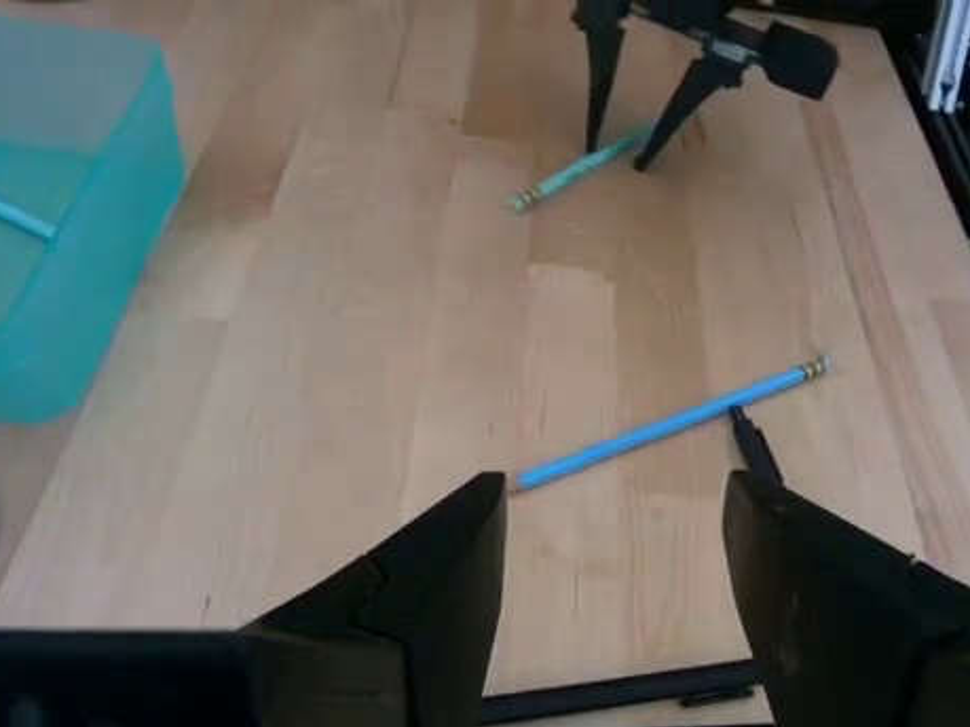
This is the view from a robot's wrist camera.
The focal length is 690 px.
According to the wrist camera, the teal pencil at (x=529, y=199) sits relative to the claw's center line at 2 cm up.
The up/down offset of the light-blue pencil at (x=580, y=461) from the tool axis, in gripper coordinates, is 8 cm down.
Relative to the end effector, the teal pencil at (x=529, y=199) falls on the left.
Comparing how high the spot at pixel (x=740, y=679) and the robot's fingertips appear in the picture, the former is lower.
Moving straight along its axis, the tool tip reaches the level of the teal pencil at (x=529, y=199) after 32 cm.
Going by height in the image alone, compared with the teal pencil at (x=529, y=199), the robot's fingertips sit lower.
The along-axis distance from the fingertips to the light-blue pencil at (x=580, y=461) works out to 18 cm.
